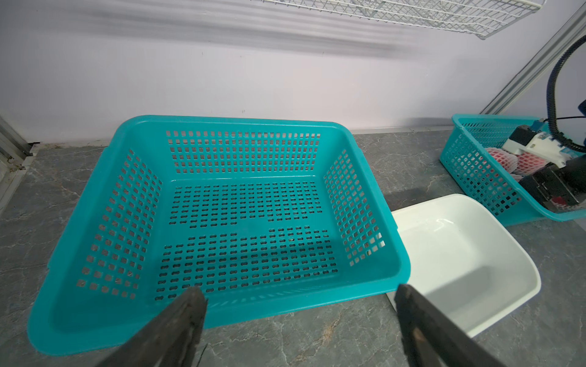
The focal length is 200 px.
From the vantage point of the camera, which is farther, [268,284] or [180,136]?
[180,136]

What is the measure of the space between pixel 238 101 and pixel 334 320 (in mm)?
409

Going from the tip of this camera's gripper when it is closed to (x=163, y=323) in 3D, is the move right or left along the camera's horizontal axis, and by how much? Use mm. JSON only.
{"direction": "left", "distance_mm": 45}

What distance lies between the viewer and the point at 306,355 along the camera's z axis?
25.9cm

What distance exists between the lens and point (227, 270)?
296 mm

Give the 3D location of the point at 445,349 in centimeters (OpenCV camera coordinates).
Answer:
(4.7, 4.9, 6.4)

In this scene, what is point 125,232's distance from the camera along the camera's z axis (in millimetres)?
250

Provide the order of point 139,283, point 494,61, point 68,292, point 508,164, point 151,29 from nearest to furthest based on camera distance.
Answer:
point 68,292
point 139,283
point 151,29
point 508,164
point 494,61

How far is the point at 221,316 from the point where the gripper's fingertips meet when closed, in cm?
12.1

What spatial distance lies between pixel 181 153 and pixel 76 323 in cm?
22.5

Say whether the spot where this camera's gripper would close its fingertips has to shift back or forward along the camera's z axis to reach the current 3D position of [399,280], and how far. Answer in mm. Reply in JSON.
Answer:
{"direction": "forward", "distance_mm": 130}

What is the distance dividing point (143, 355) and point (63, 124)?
508 millimetres

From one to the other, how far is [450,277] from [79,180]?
0.641 metres

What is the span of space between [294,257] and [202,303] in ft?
0.804

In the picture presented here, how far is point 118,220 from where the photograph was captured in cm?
24.4

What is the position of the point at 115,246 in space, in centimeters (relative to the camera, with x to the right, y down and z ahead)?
(-20.5, 6.9, 23.3)

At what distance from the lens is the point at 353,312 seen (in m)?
0.297

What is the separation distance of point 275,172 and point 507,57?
68.6 cm

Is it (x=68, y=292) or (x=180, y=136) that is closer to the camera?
(x=68, y=292)

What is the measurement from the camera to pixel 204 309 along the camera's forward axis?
0.096 m

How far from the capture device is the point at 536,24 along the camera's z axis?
49.8 centimetres

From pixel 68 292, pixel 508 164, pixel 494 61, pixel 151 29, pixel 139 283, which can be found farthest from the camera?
pixel 494 61

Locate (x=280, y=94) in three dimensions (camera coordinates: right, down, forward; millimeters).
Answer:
(-33, -176, 448)

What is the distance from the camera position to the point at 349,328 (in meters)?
0.284

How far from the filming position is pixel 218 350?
24.6 centimetres

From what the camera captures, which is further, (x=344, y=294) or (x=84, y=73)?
(x=84, y=73)

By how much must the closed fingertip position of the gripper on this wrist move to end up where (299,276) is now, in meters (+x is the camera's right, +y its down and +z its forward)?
(0.006, 0.084, 0.216)
